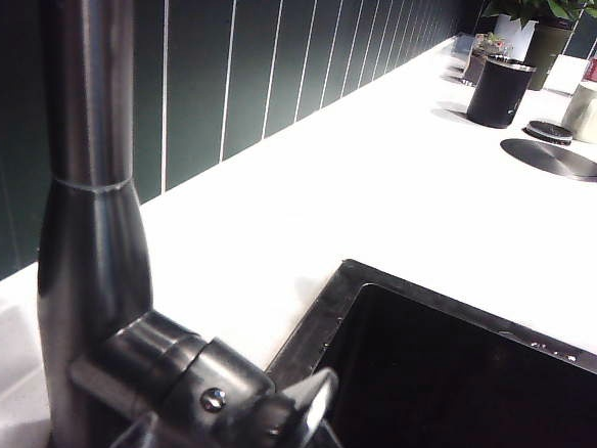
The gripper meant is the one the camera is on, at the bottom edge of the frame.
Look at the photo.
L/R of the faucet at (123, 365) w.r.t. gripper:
left
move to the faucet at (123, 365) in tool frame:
45 mm to the left, then 34 mm down, then 55 mm forward
